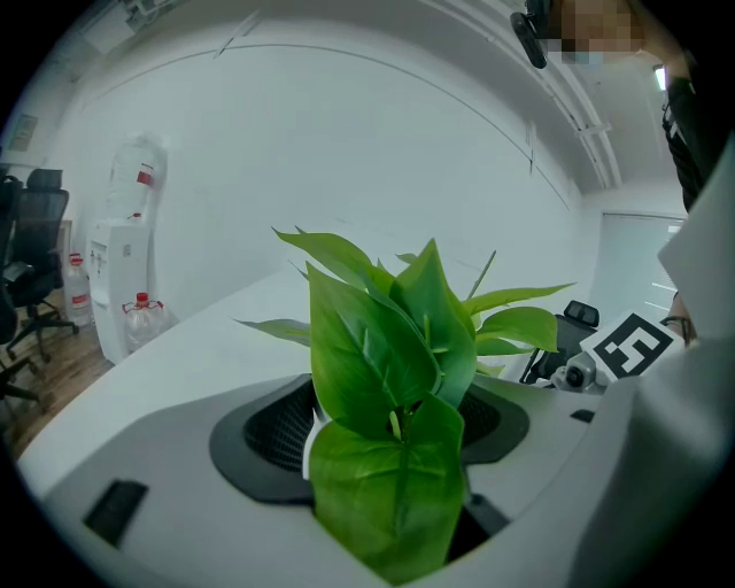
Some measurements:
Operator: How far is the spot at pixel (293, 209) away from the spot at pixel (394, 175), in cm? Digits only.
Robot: 54.9
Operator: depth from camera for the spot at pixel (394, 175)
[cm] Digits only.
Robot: 81.3
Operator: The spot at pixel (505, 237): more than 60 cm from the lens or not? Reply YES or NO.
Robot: YES
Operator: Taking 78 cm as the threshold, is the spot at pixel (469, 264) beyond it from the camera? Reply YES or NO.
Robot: YES
